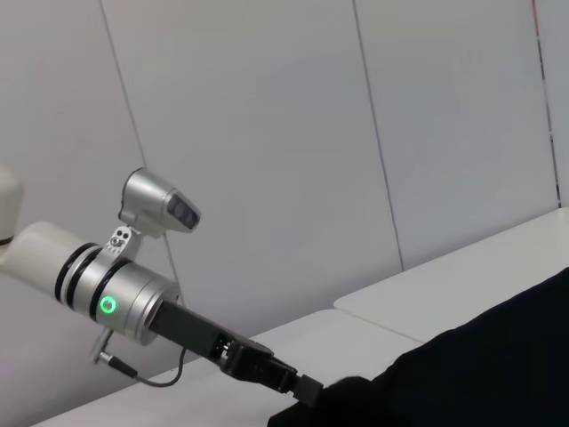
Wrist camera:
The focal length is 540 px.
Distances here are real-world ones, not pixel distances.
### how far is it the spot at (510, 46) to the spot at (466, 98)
0.142 m

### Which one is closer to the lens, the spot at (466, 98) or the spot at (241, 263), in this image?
the spot at (241, 263)

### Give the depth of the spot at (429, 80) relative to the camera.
0.964 m

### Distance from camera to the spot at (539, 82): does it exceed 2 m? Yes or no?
no

